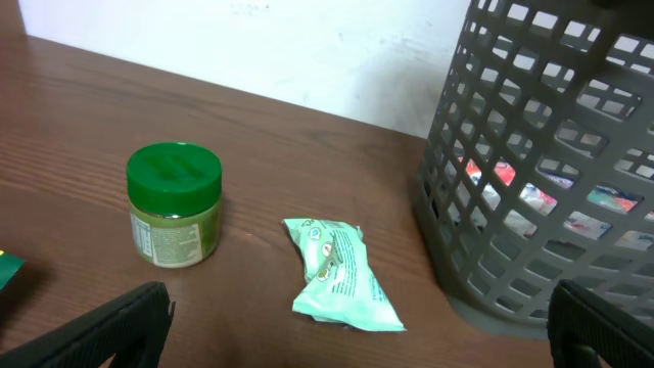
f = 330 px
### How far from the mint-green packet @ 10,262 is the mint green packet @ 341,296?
0.208 metres

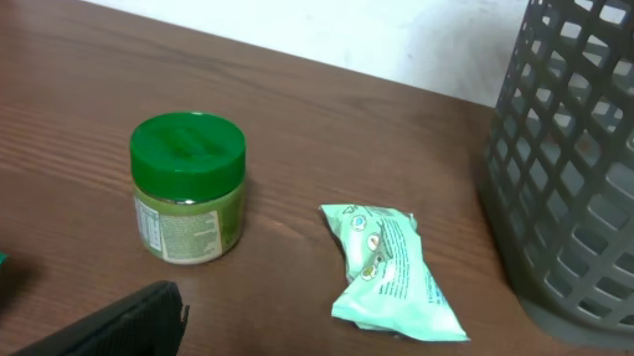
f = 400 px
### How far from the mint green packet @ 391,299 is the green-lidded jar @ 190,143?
0.154 metres

